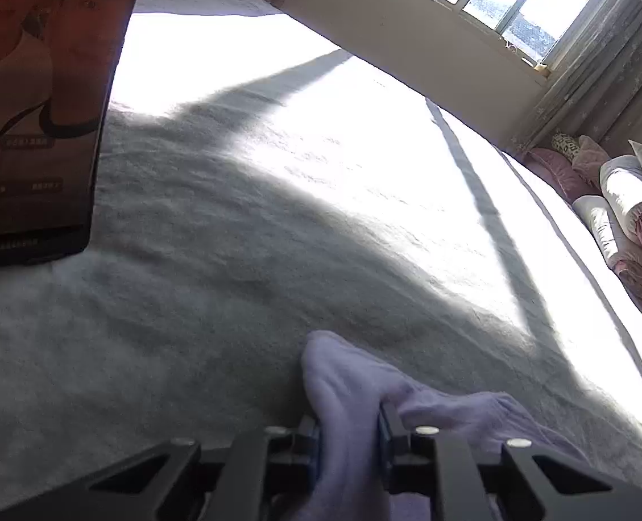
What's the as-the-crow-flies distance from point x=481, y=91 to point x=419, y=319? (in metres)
2.459m

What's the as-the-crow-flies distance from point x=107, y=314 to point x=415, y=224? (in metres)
0.298m

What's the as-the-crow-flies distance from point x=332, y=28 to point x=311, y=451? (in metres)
2.608m

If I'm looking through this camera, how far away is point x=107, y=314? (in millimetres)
152mm

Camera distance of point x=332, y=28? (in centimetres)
227.2cm

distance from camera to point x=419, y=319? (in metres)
0.261m

